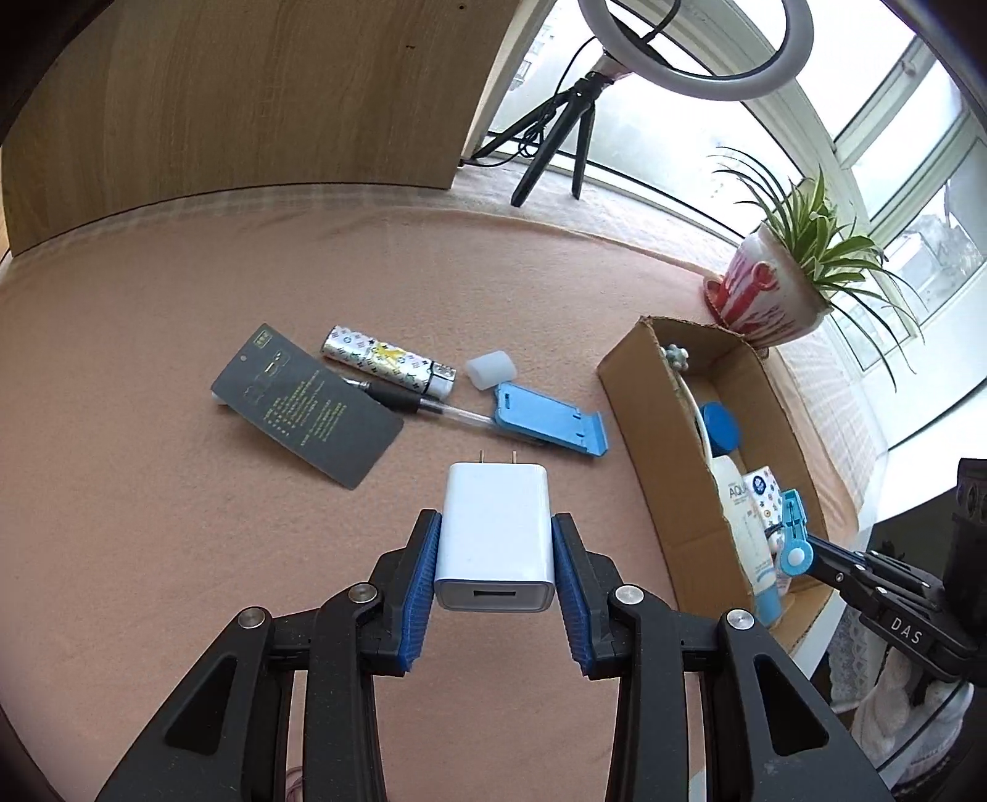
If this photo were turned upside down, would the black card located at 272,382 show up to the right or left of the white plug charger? right
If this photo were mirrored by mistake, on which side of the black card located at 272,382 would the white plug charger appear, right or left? left
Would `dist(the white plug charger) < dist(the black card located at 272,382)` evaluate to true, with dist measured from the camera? yes
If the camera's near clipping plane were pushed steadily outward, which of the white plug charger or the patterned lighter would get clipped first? the white plug charger
